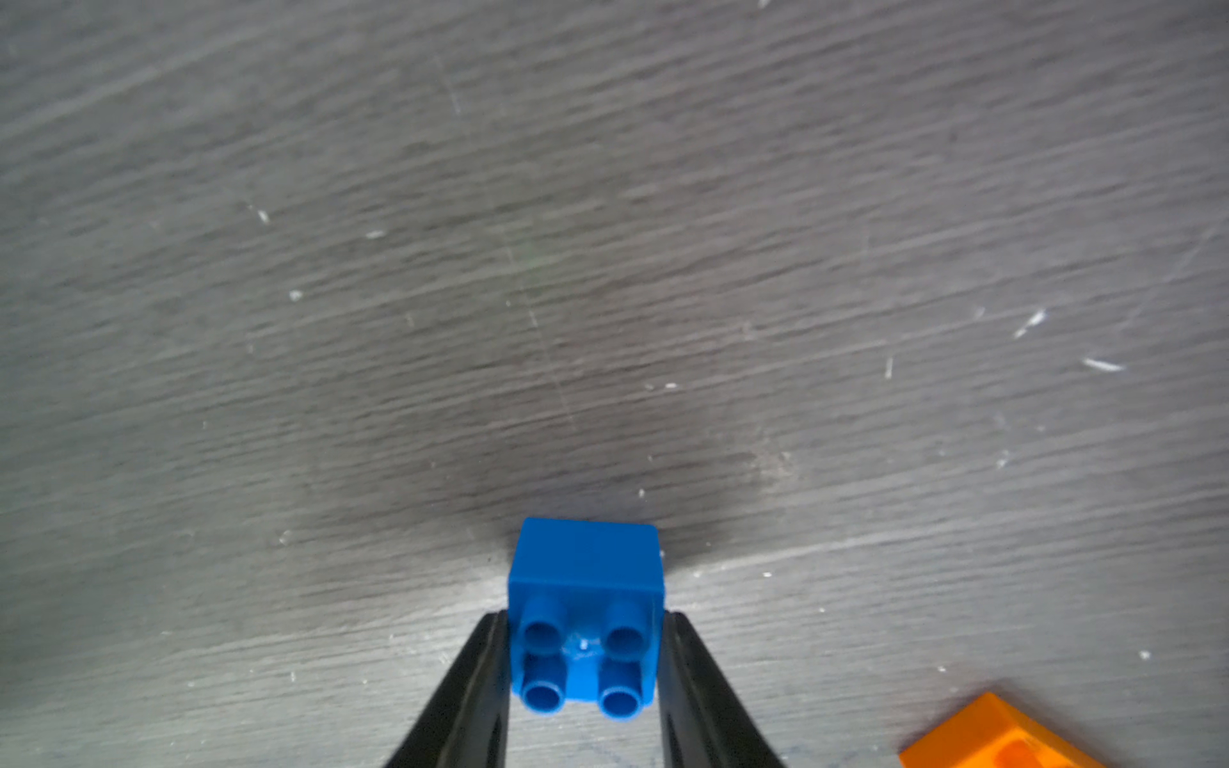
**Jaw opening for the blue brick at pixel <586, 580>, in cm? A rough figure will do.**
Something like 3 cm.

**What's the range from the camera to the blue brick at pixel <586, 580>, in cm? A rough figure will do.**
Depth: 9 cm.

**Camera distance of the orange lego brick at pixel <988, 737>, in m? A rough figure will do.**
The orange lego brick at pixel <988, 737> sits about 0.11 m away.

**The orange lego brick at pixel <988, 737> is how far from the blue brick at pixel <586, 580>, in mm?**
Somewhere around 112 mm.

